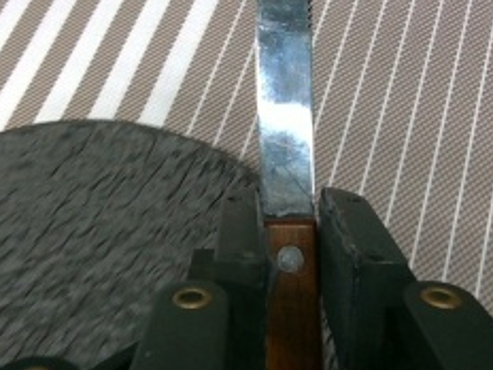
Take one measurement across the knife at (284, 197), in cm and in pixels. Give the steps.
Physical span ≈ 1.0 cm
Endpoints: (260, 197), (311, 197)
Span in pixels = 311 - 260 = 51 px
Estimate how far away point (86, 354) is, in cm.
16.0
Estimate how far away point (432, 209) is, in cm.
18.2
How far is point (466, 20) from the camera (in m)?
0.211
